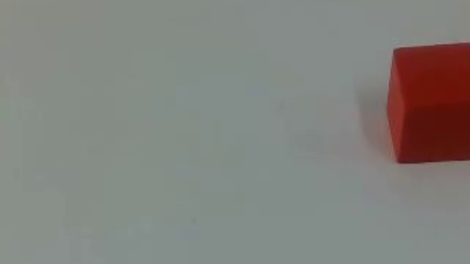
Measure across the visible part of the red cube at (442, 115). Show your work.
Physical size ≈ 6.5 cm
Opposite edges: (439, 46), (445, 159)
Size in the image = √((445 − 439)² + (159 − 46)²) = 113 px
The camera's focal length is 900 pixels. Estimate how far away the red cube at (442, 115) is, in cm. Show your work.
Depth = focal length × physical size ÷ size in the image = 900 × 6.5 ÷ 113 = 51.8 cm
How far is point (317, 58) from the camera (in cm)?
60.2
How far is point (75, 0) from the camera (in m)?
0.67
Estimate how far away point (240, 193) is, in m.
0.53
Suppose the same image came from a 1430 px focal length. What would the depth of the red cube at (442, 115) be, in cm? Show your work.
Depth = focal length × physical size ÷ size in the image = 1430 × 6.5 ÷ 113 = 82.3 cm
